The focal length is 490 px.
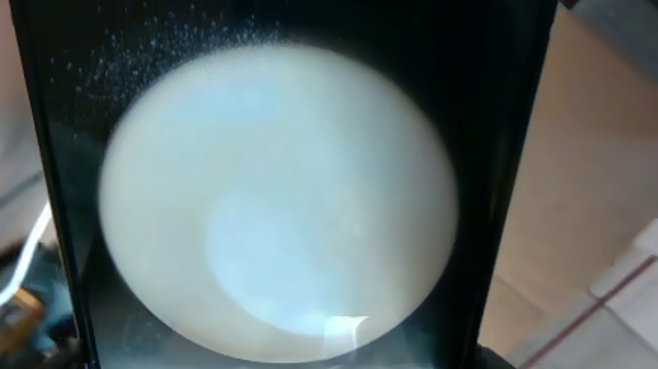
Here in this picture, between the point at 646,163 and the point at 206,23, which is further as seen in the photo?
the point at 646,163

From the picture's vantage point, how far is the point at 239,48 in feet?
0.221

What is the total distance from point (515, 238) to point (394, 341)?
0.913 metres

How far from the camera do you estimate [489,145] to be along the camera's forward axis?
2.98 inches

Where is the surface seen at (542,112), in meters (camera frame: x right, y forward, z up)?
(0.365, 0.889, 0.124)

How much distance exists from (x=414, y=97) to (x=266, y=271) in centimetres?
3.6

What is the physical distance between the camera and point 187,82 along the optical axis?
0.068m

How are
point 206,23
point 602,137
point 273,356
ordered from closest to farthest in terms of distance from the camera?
point 206,23 → point 273,356 → point 602,137

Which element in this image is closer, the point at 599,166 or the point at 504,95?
the point at 504,95

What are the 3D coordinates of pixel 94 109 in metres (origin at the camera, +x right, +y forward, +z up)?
(-0.035, 0.070, 0.011)

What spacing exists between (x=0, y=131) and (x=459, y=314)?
415 mm

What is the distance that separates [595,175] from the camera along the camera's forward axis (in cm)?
89.9

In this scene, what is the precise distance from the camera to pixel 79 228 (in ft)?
0.251

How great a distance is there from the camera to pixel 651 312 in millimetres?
2605

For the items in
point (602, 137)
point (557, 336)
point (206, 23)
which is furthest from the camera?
point (557, 336)

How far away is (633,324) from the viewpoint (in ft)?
8.701

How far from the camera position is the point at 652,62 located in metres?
0.887

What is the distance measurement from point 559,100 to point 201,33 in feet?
3.017

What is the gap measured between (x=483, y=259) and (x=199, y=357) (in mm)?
53

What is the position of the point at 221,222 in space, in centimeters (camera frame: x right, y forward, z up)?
(-1.7, 7.6, -0.6)

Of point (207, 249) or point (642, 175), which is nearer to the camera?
point (207, 249)

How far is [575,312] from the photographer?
113.10 inches

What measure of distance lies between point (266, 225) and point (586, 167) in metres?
0.939
